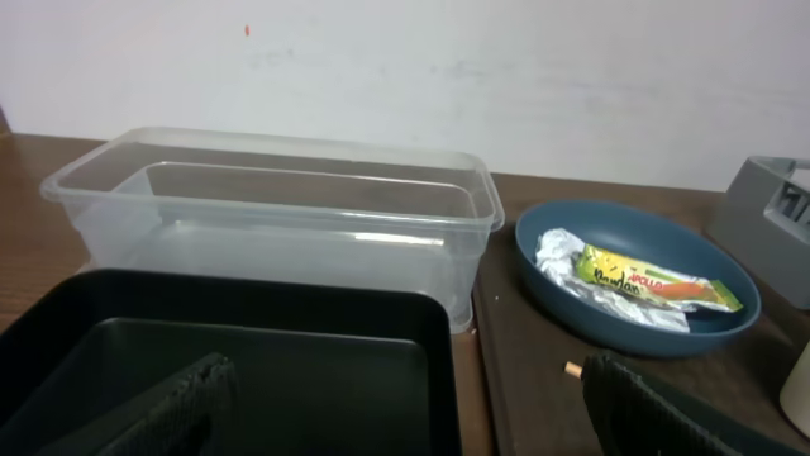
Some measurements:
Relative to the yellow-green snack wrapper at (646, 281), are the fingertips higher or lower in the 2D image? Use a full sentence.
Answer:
The fingertips are lower in the 2D image.
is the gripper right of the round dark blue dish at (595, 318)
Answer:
no
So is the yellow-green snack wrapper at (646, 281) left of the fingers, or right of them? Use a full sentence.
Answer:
Aligning the TCP with the yellow-green snack wrapper at (646, 281) requires a shift to the right.
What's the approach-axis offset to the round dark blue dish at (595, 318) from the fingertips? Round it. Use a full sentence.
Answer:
In the gripper's forward direction, the gap from the tips to the round dark blue dish at (595, 318) measures 7 inches.
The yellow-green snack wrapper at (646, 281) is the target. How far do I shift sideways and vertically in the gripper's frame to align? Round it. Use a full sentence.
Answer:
The sideways and vertical offset from the gripper's axis to the yellow-green snack wrapper at (646, 281) is 8 inches to the right and 5 inches down.
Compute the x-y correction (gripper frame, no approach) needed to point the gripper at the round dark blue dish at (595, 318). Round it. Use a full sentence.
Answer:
The alignment correction needed for the round dark blue dish at (595, 318) in gripper coordinates is 5 inches to the right and 5 inches down.
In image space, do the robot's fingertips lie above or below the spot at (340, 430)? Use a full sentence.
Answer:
The robot's fingertips appear above the spot at (340, 430) in the camera image.
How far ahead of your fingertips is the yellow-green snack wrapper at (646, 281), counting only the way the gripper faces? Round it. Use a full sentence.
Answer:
The along-axis distance from the fingertips to the yellow-green snack wrapper at (646, 281) works out to 9 inches.
